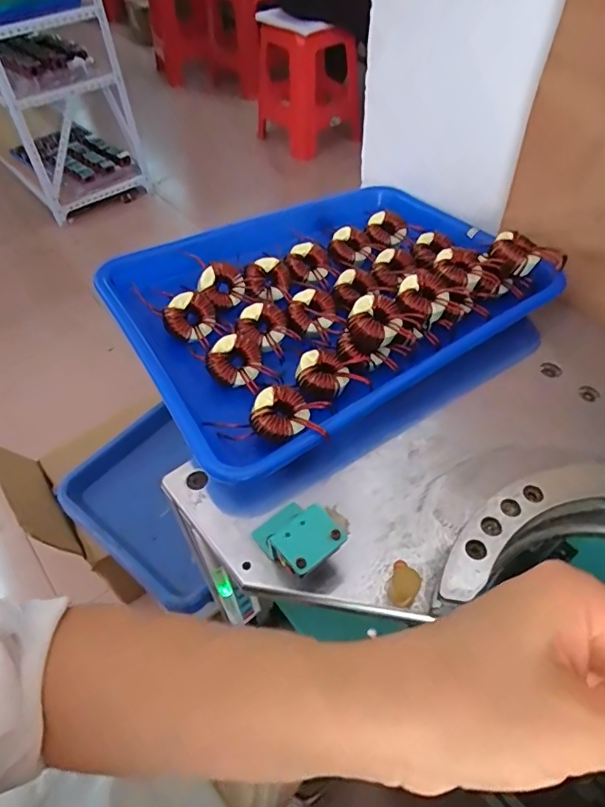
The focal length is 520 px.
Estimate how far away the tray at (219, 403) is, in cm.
43.6
